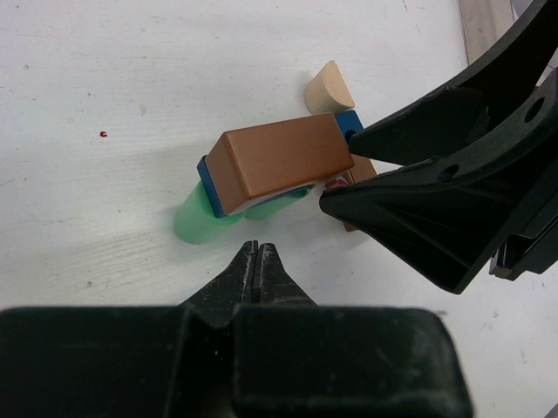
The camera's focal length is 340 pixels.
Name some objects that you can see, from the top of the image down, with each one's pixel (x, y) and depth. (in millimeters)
- beige wooden block: [327, 91]; 273 mm
- brown wooden block: [247, 167]; 136 mm
- blue block: [207, 183]; 166 mm
- green cylinder: [261, 212]; 229 mm
- green cylinder: [194, 222]; 190 mm

